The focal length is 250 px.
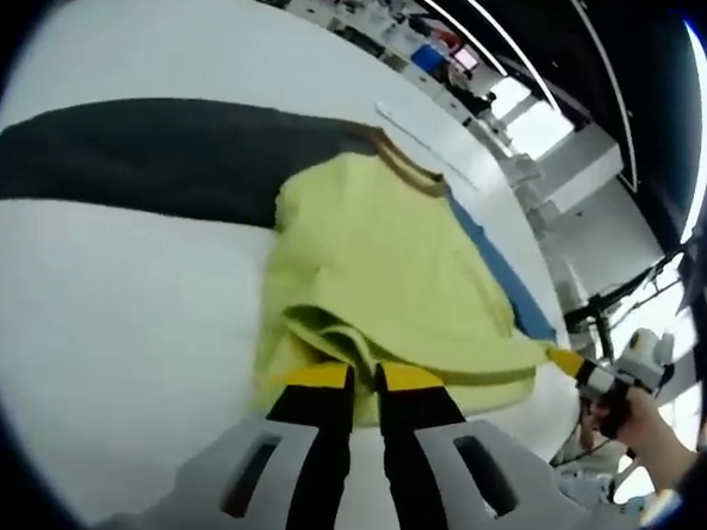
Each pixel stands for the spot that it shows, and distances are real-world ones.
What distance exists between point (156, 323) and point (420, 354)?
5.71 inches

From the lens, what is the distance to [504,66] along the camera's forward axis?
14.150 ft

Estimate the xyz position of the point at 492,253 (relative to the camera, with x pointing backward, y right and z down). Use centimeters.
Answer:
(-35.8, 22.0, -1.7)

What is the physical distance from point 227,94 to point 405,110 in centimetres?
42.1

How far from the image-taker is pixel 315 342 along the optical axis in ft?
0.364

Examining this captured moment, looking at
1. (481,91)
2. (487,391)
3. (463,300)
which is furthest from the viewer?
(481,91)

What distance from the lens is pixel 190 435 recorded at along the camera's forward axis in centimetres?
7.6

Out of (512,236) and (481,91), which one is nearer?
(512,236)

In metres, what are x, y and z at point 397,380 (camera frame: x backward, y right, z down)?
(-0.095, 0.018, 0.047)

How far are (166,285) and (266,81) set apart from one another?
264 millimetres

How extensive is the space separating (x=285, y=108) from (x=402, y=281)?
8.32 inches

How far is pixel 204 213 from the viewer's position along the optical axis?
0.419 ft

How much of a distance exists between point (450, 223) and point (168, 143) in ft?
1.019

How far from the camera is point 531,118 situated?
407.4cm

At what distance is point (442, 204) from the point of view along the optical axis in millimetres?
317

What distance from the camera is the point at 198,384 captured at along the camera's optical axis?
0.091m

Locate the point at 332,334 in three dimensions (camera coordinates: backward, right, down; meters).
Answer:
(-0.116, -0.010, 0.033)

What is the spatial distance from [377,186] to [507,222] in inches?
18.16

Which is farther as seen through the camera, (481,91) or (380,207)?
(481,91)

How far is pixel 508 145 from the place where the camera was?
3525 mm

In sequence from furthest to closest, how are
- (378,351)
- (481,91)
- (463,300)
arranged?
(481,91) → (463,300) → (378,351)

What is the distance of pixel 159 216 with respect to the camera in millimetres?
111

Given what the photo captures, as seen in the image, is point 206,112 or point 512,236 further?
point 512,236
